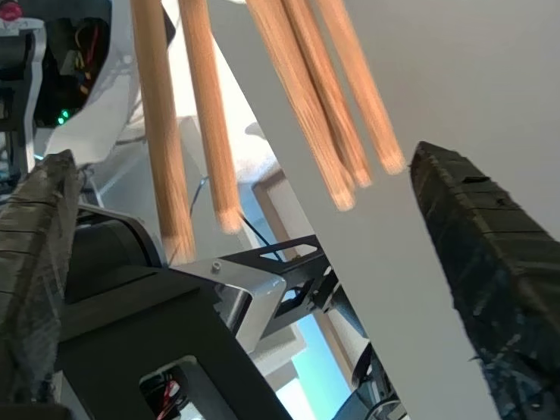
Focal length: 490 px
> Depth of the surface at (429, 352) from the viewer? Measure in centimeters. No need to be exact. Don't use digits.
eighteen centimetres
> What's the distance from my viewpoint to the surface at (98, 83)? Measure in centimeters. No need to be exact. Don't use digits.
seventy-three centimetres
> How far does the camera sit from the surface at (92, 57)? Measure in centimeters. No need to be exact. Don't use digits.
seventy-one centimetres
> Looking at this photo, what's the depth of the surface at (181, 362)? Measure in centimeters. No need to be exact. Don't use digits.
forty-four centimetres
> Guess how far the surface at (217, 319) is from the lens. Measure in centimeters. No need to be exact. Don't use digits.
forty-eight centimetres
